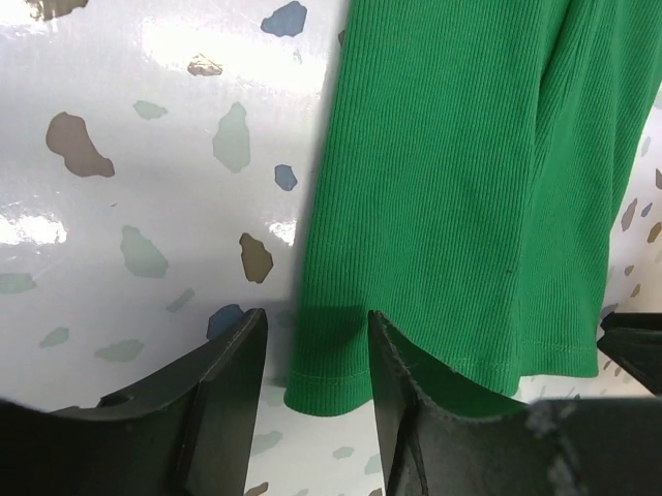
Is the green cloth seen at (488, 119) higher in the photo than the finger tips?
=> yes
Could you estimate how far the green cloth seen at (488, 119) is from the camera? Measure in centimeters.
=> 16.1
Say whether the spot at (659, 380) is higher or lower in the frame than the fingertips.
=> lower
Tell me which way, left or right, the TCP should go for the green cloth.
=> right
